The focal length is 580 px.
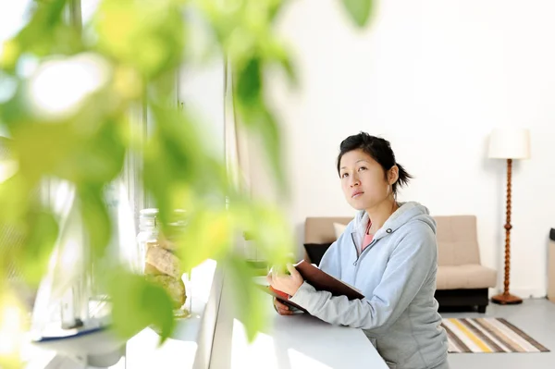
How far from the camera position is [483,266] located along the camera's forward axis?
5.36 meters

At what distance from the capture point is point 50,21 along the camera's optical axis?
253 mm

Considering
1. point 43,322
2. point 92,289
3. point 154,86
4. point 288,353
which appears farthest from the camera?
point 288,353

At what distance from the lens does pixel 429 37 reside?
224 inches

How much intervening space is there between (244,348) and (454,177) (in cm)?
435

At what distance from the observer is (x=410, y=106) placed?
5.67 metres

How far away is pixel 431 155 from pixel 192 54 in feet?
18.6

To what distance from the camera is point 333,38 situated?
5.62 metres

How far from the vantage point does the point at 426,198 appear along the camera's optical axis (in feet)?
18.7

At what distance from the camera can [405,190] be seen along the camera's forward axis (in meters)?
5.66

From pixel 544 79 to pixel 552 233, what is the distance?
1523 mm

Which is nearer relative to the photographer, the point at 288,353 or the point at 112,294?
the point at 112,294

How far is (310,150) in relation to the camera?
221 inches

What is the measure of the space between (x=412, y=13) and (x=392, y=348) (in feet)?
14.4

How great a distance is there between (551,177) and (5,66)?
6.19 m

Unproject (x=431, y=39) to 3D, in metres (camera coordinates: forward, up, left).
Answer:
(5.68, 1.43, -1.52)

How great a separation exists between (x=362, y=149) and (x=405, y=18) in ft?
12.6

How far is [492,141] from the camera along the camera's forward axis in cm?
540

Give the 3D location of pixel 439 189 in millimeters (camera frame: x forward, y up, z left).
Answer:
(5688, -46, -1601)

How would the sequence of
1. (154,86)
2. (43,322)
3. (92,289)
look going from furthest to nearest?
(43,322) > (92,289) > (154,86)

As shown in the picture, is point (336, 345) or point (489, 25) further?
point (489, 25)

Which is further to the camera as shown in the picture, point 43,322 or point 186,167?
point 43,322

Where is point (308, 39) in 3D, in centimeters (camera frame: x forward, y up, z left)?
(563, 142, -30)
